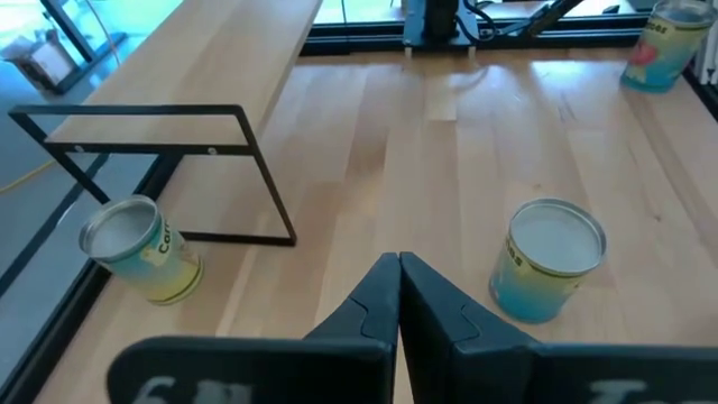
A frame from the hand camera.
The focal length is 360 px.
**Question:** Tell me how far the end effector's fingertips are from the blue-labelled can near (554, 246). (in cm)
**Answer:** 20.9 cm

